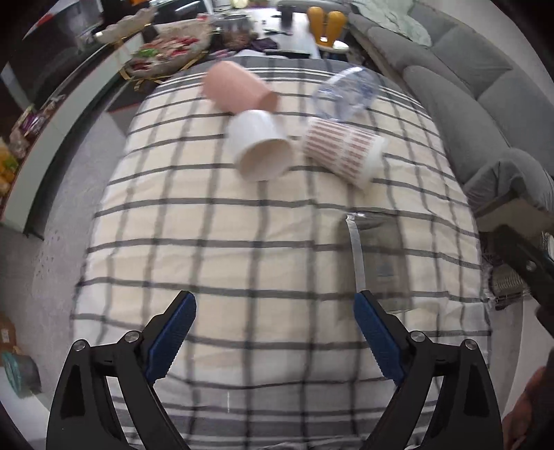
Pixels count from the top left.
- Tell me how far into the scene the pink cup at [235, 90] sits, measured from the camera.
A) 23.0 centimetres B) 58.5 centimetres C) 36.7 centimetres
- A)
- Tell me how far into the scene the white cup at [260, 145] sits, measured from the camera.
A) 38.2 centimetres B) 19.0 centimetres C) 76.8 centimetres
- B)
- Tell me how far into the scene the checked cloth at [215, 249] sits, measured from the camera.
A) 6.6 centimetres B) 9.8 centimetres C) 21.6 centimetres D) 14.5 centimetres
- C)
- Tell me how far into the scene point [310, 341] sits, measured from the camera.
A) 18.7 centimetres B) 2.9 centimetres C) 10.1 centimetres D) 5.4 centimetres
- A)
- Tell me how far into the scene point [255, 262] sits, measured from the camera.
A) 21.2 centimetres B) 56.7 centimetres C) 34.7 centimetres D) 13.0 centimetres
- A)
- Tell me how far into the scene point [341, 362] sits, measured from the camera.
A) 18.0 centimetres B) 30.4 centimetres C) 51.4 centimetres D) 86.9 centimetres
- A)
